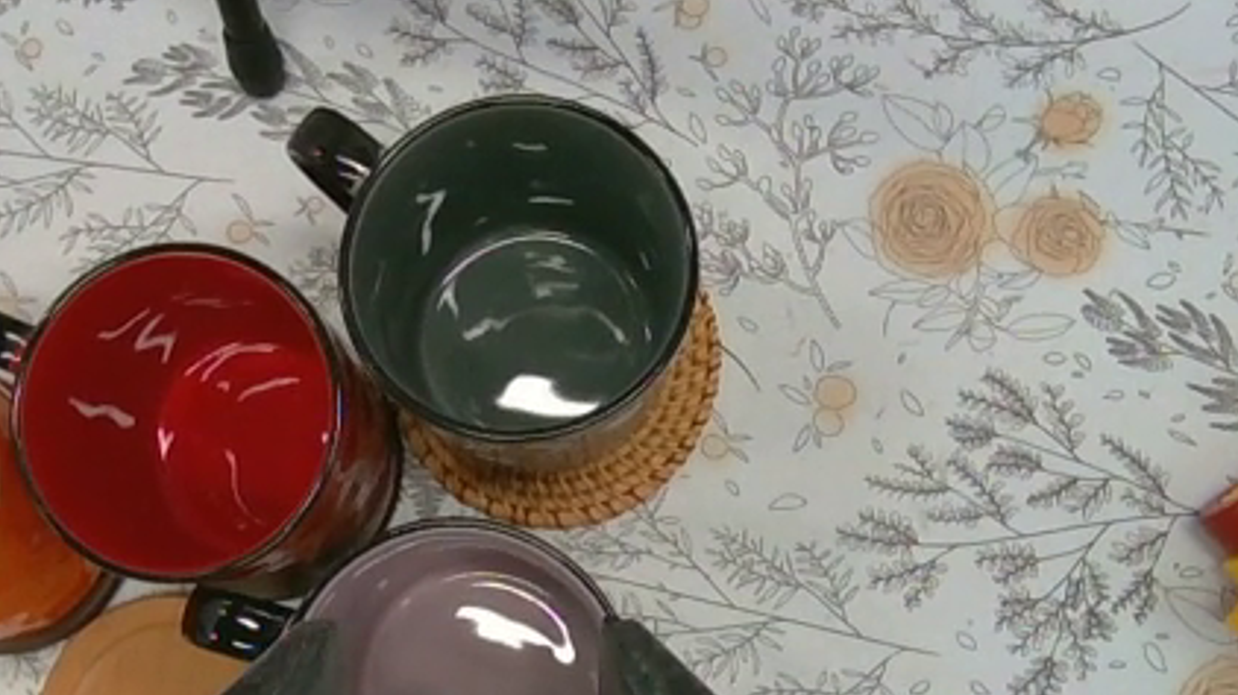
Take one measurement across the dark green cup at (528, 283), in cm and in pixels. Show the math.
True span ≈ 8.9 cm
Edges: (342, 296), (696, 273)
Span in the image = sqrt((696 - 342)^2 + (296 - 273)^2) = 355 px
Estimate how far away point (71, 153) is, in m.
0.407
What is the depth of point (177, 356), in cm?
35.8
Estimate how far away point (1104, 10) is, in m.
0.375
